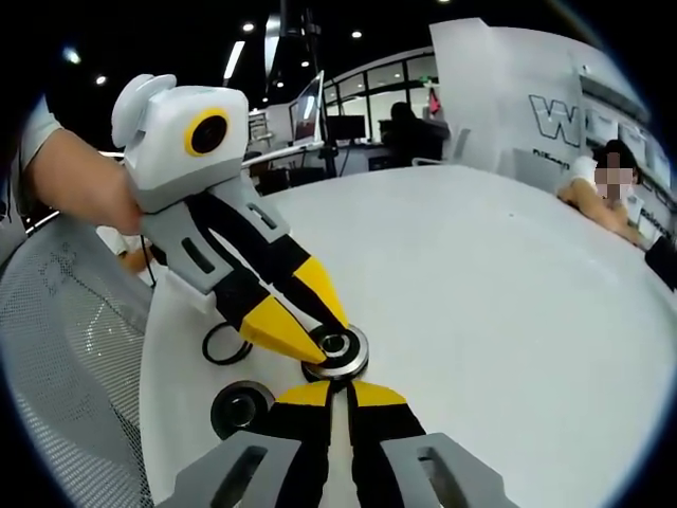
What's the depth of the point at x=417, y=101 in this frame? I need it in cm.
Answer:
246.4 centimetres
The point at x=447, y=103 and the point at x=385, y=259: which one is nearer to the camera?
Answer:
the point at x=385, y=259
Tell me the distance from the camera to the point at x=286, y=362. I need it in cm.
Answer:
14.1 centimetres
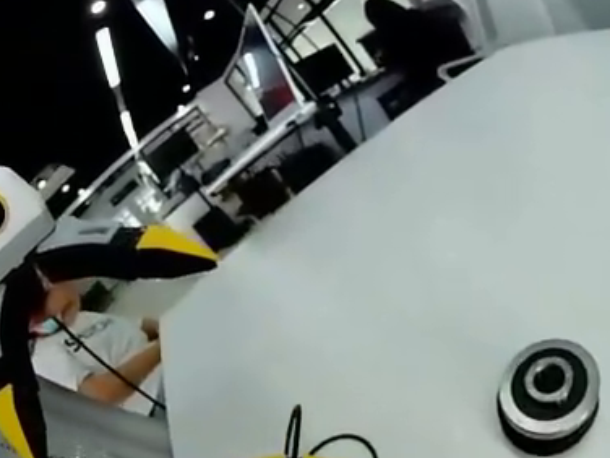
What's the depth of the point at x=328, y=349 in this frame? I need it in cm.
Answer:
21.5 centimetres
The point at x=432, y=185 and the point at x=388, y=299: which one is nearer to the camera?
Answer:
the point at x=388, y=299
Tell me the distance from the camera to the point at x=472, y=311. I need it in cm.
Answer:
17.1 centimetres
